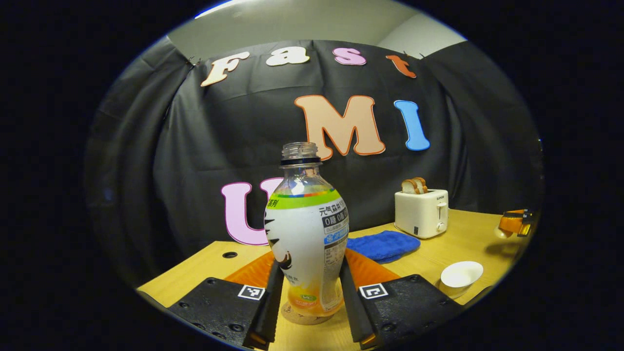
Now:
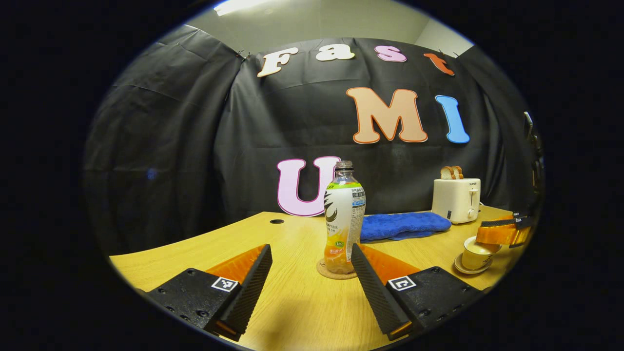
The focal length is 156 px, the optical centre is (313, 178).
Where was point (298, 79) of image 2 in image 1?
[243, 88]
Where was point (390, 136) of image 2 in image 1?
[344, 150]
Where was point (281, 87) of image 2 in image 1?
[223, 97]
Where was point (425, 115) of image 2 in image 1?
[383, 123]
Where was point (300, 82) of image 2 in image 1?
[244, 92]
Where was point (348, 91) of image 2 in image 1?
[297, 101]
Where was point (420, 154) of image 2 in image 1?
[377, 167]
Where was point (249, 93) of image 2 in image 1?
[190, 106]
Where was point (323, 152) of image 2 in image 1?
[270, 173]
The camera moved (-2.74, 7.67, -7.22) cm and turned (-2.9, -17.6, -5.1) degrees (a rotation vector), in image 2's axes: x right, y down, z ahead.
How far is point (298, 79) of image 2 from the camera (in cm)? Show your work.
Same point in image 1: (243, 88)
Lens distortion: too large to triangulate
Depth ≈ 74.1 cm
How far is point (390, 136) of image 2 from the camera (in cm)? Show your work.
Same point in image 1: (344, 150)
Lens distortion: too large to triangulate
Depth ≈ 63.9 cm
